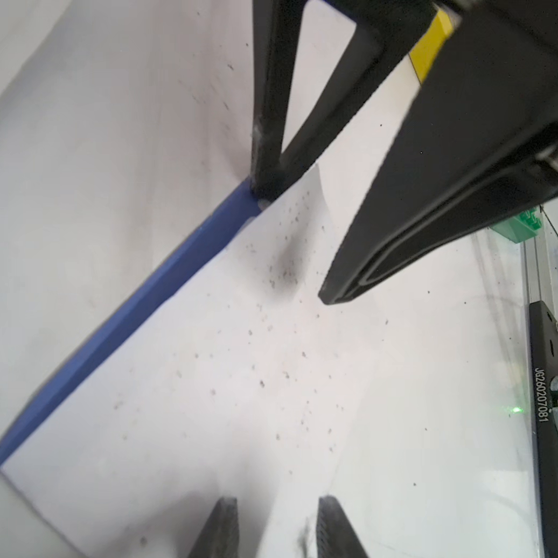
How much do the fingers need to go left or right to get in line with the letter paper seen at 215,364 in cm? 2.0 cm to the left
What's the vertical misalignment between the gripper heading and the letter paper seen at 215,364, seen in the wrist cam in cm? 2.6 cm up
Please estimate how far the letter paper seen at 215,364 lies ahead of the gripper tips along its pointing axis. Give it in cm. roughly 3.0 cm
